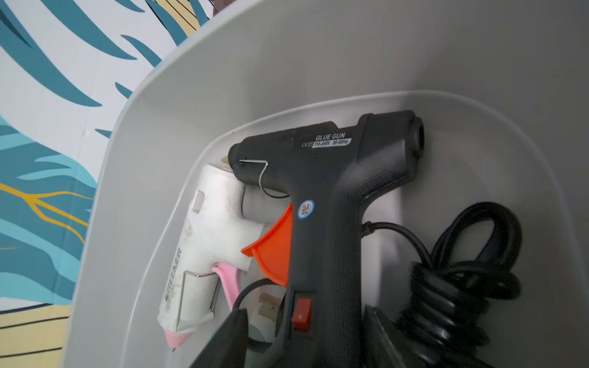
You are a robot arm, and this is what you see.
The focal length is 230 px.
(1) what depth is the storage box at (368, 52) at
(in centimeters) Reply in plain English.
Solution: It's 11.5 cm away.
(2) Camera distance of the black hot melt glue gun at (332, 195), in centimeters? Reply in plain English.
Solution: Roughly 11.0 cm.
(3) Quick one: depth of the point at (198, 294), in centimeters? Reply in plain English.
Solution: Its depth is about 20.1 cm.
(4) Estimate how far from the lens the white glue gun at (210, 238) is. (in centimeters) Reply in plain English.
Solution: Around 19.1 cm.
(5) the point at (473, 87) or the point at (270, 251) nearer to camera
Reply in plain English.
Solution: The closer one is the point at (473, 87).
